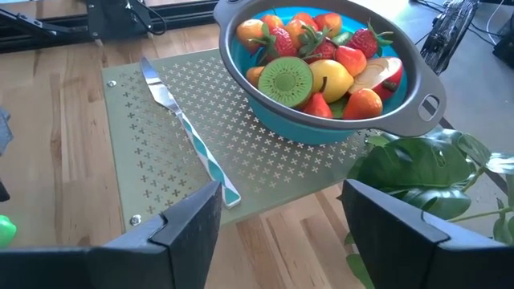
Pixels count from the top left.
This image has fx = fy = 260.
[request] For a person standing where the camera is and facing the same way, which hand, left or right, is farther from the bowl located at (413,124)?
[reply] Left.
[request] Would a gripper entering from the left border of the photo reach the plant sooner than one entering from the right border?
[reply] No.
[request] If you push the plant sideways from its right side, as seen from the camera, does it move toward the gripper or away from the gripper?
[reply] Toward the gripper.
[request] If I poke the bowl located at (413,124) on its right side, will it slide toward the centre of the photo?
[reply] Yes.
